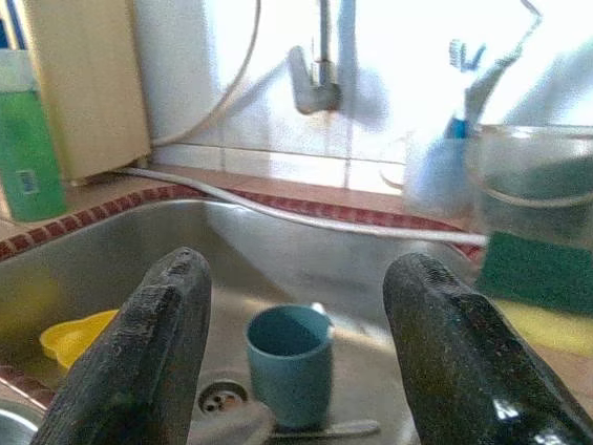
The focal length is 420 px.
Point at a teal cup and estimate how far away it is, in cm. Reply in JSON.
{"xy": [289, 362], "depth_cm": 34.3}
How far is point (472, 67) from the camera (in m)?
0.339
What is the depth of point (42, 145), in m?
0.448
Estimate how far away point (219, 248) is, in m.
0.543
